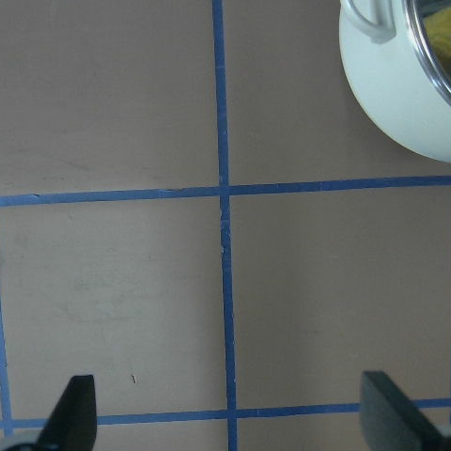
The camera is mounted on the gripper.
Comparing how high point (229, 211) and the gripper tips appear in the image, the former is higher.
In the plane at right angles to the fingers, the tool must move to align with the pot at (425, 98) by 157 mm to the right and 134 mm up.
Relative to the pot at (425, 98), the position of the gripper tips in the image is lower.
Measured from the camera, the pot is 314 mm away.
